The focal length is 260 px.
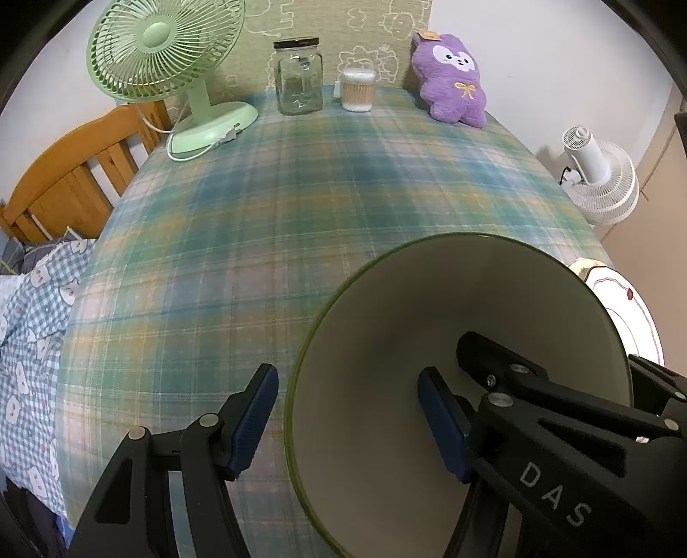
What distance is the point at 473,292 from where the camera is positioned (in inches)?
4.00

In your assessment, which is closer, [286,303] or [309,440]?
[309,440]

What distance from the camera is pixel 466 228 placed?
0.233m

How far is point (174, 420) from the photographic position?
0.467 ft

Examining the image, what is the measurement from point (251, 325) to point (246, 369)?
0.108 ft

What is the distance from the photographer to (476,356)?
0.099 m

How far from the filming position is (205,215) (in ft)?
0.767

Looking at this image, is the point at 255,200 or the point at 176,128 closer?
the point at 255,200

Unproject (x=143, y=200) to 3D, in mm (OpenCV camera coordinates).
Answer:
(-268, -131, 253)

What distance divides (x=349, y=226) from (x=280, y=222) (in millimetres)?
63

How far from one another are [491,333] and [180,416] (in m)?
0.197

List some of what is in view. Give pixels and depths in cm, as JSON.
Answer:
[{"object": "bowl", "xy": [451, 365], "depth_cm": 11.3}]

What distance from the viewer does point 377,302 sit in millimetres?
94

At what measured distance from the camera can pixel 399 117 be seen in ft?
1.177

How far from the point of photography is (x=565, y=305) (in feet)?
0.268

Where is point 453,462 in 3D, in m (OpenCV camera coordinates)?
(0.033, 0.050, 0.065)

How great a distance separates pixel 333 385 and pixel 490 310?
7.4cm

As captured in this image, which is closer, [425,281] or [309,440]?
[309,440]
